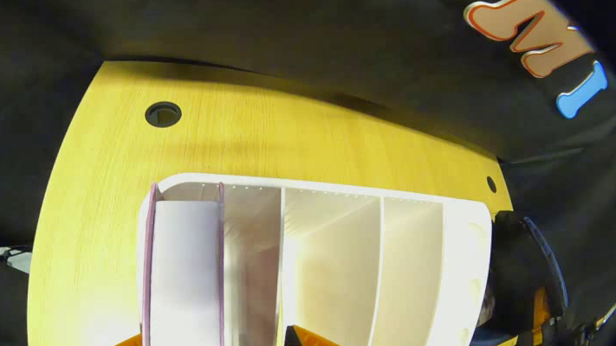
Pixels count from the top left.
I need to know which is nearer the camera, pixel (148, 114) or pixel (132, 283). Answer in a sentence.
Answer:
Between pixel (148, 114) and pixel (132, 283), the one closer to the camera is pixel (132, 283).
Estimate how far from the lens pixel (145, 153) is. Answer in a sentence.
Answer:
In camera coordinates, pixel (145, 153) has a depth of 11.9 inches.
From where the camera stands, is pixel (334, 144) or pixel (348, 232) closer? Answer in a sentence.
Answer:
Out of pixel (334, 144) and pixel (348, 232), closest to the camera is pixel (348, 232).
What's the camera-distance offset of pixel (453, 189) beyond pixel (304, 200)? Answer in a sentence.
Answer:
The depth offset of pixel (453, 189) relative to pixel (304, 200) is 17.0 inches.
